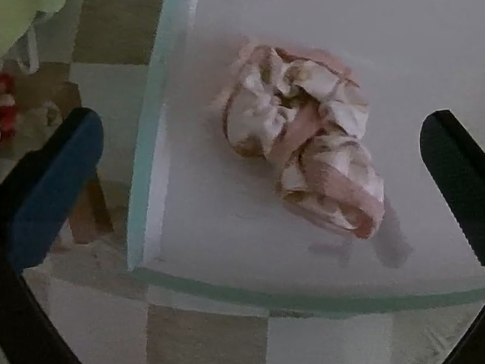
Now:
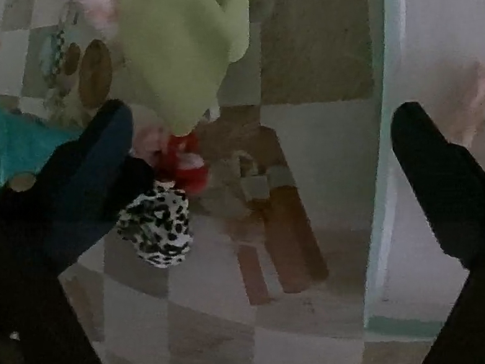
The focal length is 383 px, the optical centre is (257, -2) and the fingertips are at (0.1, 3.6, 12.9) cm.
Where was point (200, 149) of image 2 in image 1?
[15, 92]
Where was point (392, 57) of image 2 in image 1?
[170, 25]
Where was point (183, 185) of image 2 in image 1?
out of view
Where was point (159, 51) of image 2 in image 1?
out of view
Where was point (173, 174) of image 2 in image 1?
out of view
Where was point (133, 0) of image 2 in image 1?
out of view
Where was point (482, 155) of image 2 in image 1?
[236, 112]
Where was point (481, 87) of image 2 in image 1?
[242, 55]
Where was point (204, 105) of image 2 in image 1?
[16, 40]
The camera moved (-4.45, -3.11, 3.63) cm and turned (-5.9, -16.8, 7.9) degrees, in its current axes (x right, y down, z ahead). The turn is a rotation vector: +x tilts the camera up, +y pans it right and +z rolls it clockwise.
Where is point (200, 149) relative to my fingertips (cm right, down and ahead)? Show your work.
Same point in image 1: (15, 92)
Lens distortion: too large to triangulate
Depth by eye ≈ 21.1 cm
Right of the camera ≈ -3.4 cm
Down from the camera ≈ 8.8 cm
From the fingertips = (right, down, depth) - fingertips = (-3.4, 8.8, 21.1) - (0.1, 3.6, 12.9) = (-3.5, 5.2, 8.2) cm
Would closing now pinch that exact spot? no
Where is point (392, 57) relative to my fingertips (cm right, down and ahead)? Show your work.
Same point in image 1: (170, 25)
Lens distortion: too large to triangulate
Depth by eye ≈ 15.7 cm
Right of the camera ≈ 5.8 cm
Down from the camera ≈ 2.5 cm
From the fingertips = (right, down, depth) - fingertips = (5.8, 2.5, 15.7) - (0.1, 3.6, 12.9) = (5.7, -1.1, 2.8) cm
Would closing now pinch that exact spot? no
